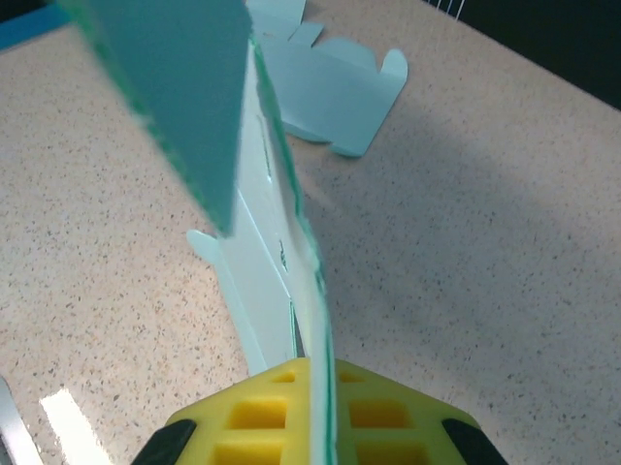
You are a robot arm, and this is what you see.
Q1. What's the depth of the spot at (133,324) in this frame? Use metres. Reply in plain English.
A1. From where the picture was taken, the spot at (133,324) is about 0.336 metres away.

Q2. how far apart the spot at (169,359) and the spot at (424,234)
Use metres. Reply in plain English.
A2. Going straight from the spot at (169,359) to the spot at (424,234) covers 0.267 metres.

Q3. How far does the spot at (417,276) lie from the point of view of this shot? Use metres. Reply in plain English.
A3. The camera is separated from the spot at (417,276) by 0.364 metres.

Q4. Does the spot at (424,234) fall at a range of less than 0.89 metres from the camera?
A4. yes

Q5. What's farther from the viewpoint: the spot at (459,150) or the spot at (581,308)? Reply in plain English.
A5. Comparing the spot at (581,308) and the spot at (459,150), the more distant object is the spot at (459,150).

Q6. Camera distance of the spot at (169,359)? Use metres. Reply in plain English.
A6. The estimated depth of the spot at (169,359) from the camera is 0.322 metres.

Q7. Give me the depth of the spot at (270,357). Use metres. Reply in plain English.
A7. The scene depth at the spot at (270,357) is 0.311 metres.

